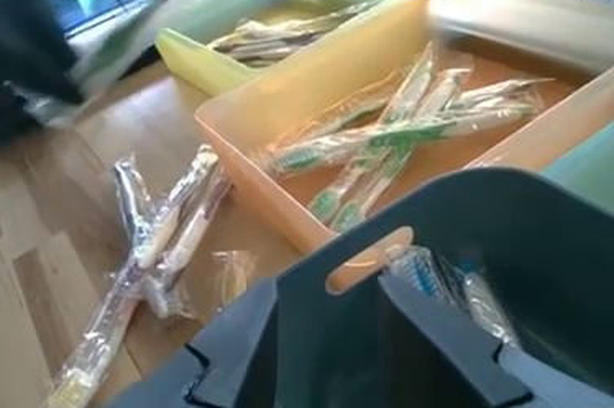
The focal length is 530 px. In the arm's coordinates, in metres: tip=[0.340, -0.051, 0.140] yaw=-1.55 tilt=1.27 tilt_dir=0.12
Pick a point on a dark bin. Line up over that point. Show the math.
Dark bin: at (601, 320)
Going straight down, the gripper lands: below the picture
Offset right in the picture ~ 0.088 m
Offset up in the picture ~ 0.067 m
Picture right, in the arm's axes = (cos(yaw), sin(yaw)) = (cos(-1.55), sin(-1.55)) = (0.021, -1.000)
Picture up, in the arm's axes = (-sin(yaw), cos(yaw)) = (1.000, 0.021)
Move = offset right * picture right + offset up * picture up = 0.088 * (0.021, -1.000) + 0.067 * (1.000, 0.021) = (0.069, -0.087) m
Target = tip + move = (0.340, -0.051) + (0.069, -0.087) = (0.409, -0.138) m
Distance to move = sqrt(0.069**2 + (-0.087)**2) = 0.111 m
Lined up already (within 0.02 m)? 0.111 >= 0.02, so no
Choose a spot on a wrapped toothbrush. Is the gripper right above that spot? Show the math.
Wrapped toothbrush: at (435, 277)
Going straight down, the gripper lands: below the picture
Offset right in the picture ~ 0.027 m
Offset up in the picture ~ 0.076 m
Picture right, in the arm's axes = (cos(yaw), sin(yaw)) = (cos(-1.55), sin(-1.55)) = (0.021, -1.000)
Picture up, in the arm's axes = (-sin(yaw), cos(yaw)) = (1.000, 0.021)
Move = offset right * picture right + offset up * picture up = 0.027 * (0.021, -1.000) + 0.076 * (1.000, 0.021) = (0.077, -0.025) m
Target = tip + move = (0.340, -0.051) + (0.077, -0.025) = (0.417, -0.076) m
Distance to move = sqrt(0.077**2 + (-0.025)**2) = 0.081 m
Lined up (within 0.02 m)? 0.081 >= 0.02, so no
